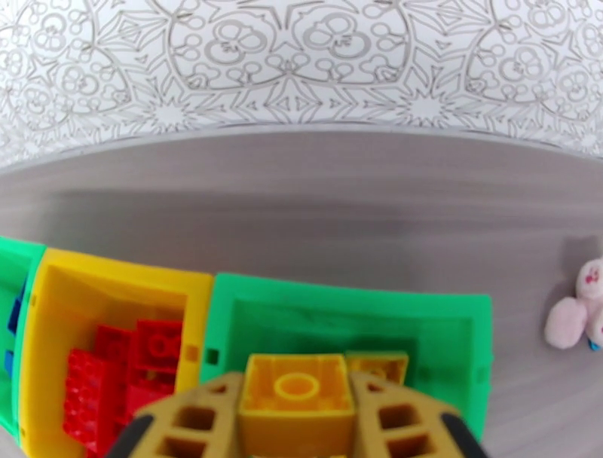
Question: how far away is the spot at pixel x=533, y=315 from the camera in this shot
(Unit: centimeters)
Answer: 17.9

Question: Find the distance between the spot at pixel x=102, y=297 and the camera. (Unit: centimeters)
Answer: 18.4

Question: Need to know the nearer one: the spot at pixel x=69, y=70 or the spot at pixel x=74, y=422.
Answer: spot at pixel x=74, y=422

